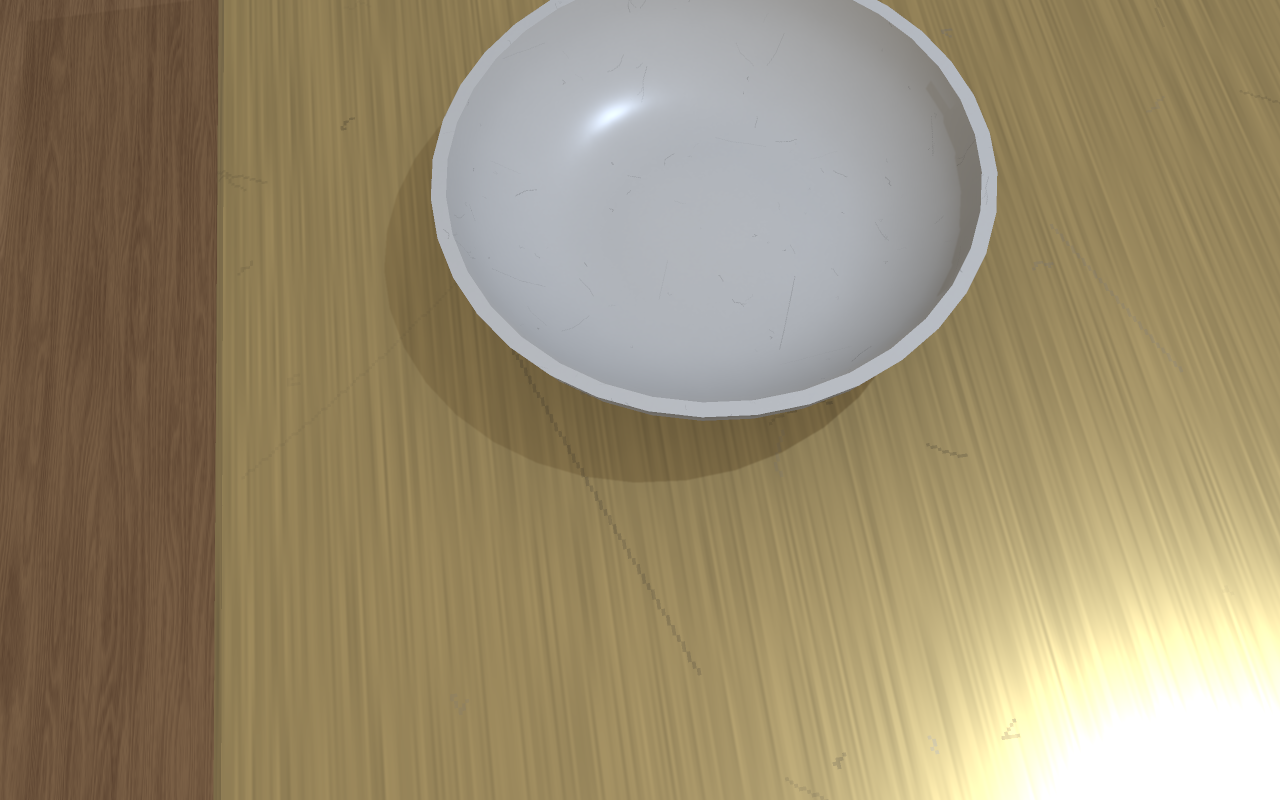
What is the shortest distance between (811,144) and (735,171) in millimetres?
18

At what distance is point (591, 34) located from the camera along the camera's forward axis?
28.8 centimetres

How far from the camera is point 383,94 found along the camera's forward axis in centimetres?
30.6

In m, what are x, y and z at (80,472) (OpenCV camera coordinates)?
(-0.415, 0.054, 0.979)

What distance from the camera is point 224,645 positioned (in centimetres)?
24.7

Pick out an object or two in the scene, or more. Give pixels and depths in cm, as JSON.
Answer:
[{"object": "bowl", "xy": [714, 198], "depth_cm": 28.5}]

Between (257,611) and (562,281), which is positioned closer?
(257,611)

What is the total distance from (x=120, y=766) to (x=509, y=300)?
74.3 cm

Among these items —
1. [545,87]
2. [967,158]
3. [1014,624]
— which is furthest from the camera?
[545,87]

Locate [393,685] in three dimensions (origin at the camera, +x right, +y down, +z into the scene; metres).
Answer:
(-0.045, 0.052, 0.242)

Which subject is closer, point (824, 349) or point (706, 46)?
point (824, 349)

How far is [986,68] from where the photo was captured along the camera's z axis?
11.97 inches

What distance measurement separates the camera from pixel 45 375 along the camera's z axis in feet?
3.34

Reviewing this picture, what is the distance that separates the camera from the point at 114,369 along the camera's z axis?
1.02 metres

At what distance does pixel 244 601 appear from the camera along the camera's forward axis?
25.1 centimetres

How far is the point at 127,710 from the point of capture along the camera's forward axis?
0.90 meters

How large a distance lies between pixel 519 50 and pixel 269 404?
9.1 cm
